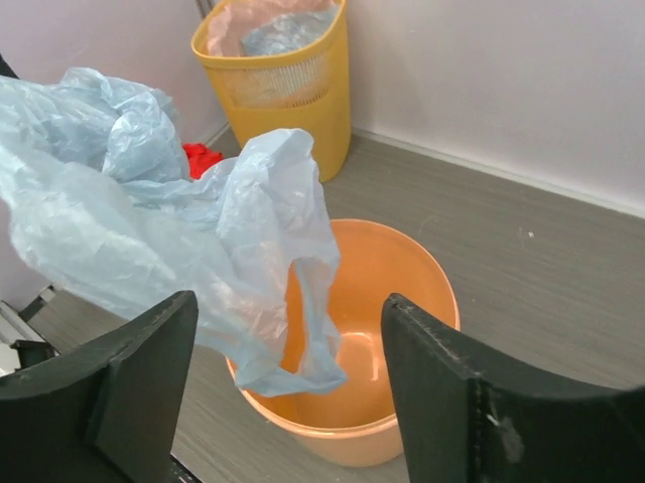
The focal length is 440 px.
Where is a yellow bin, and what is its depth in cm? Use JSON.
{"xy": [279, 91], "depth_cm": 70.0}
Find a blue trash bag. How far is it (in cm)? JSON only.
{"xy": [134, 233], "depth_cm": 19.6}
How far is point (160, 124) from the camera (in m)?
0.267
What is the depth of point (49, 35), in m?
0.748
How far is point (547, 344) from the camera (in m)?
0.611
